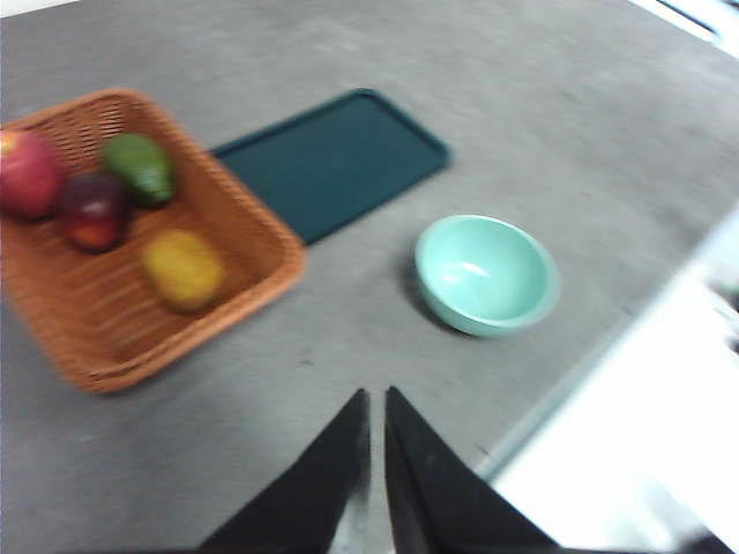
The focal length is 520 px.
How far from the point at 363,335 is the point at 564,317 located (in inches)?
7.73

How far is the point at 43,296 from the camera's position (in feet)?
1.299

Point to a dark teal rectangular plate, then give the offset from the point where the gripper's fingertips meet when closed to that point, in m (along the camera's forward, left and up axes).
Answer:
(333, 162), offset (0.464, 0.052, 0.159)

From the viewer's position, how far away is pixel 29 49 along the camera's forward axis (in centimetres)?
64.2

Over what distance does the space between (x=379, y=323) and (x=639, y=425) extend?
23.7cm

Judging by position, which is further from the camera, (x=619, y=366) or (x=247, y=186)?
(x=247, y=186)

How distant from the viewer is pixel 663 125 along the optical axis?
0.718 metres

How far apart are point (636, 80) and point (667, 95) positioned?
49 mm

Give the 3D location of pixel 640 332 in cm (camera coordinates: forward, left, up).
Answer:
(50.5, -25.1, -5.3)

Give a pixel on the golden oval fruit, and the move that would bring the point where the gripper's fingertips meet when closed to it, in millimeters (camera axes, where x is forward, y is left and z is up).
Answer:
(183,269), offset (292, 155, 36)

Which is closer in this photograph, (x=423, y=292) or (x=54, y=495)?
(x=54, y=495)

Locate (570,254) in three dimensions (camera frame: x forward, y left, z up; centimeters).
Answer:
(55.6, -20.4, 2.4)

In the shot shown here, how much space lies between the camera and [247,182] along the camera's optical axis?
0.551 metres

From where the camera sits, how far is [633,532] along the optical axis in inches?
15.51

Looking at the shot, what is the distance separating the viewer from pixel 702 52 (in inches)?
33.82

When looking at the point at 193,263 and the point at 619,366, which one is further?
the point at 619,366

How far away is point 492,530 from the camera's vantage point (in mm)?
70

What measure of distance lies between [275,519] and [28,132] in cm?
50.0

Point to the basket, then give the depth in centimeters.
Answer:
(268, 276), 45.1 centimeters

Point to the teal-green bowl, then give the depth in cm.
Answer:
(485, 276), 50.5 cm

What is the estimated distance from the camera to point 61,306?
0.409m
